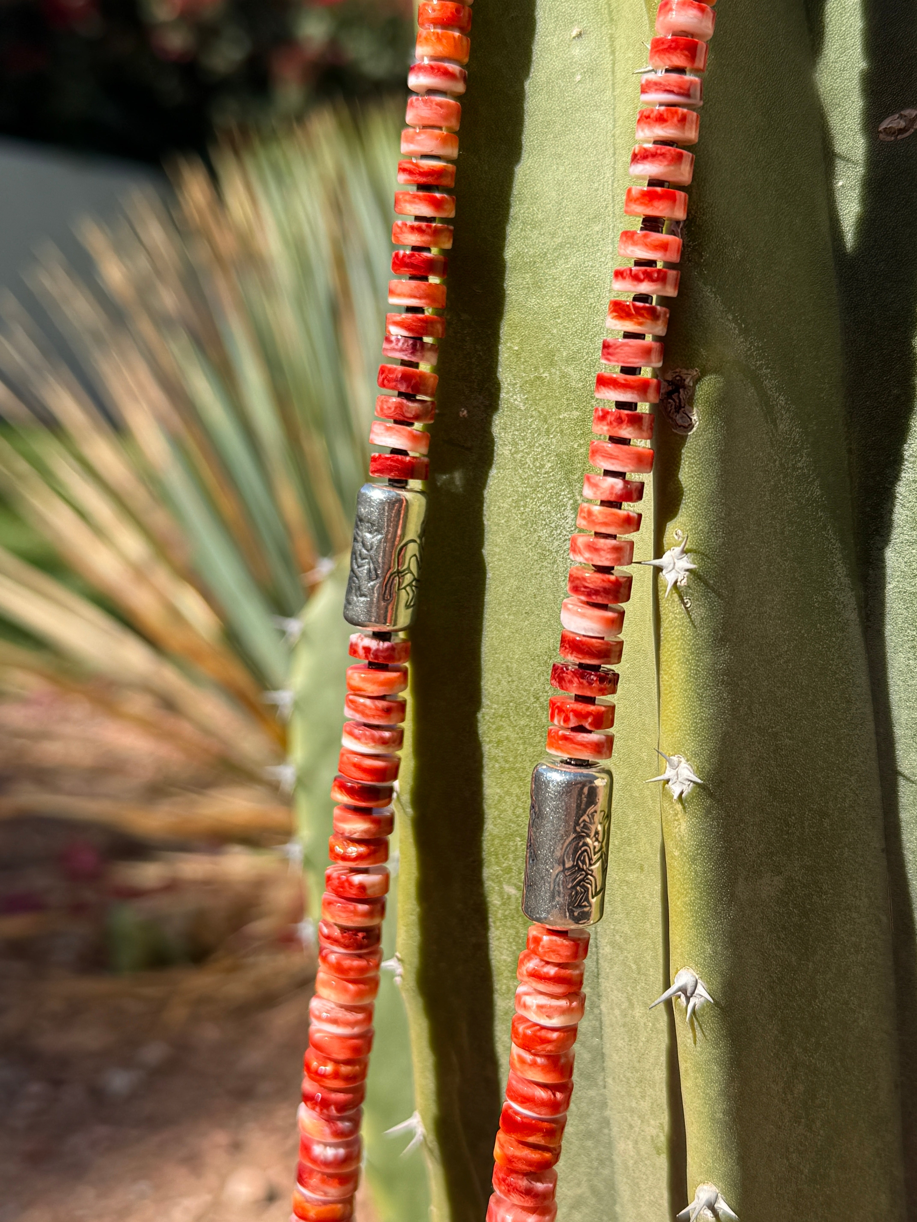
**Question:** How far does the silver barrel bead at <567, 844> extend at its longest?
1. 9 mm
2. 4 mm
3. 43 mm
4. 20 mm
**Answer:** 4

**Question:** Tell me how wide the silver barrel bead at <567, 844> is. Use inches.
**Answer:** 0.4 in

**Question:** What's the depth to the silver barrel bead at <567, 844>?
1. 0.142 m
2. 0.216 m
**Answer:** 2

